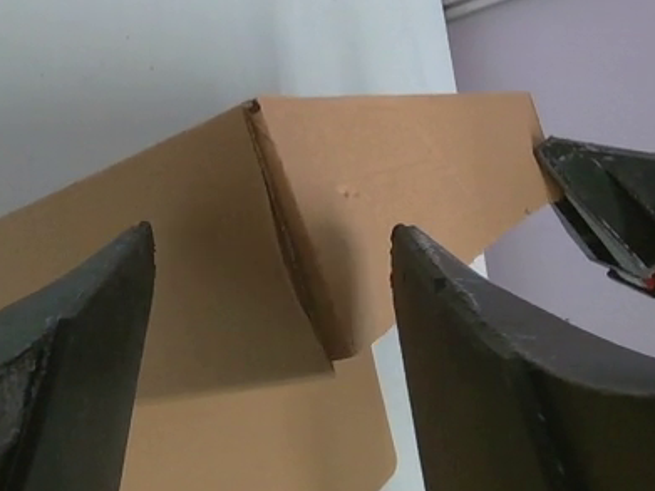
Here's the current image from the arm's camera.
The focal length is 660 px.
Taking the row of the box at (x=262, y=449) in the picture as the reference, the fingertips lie above it.
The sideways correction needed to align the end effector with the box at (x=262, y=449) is 7 mm to the left.
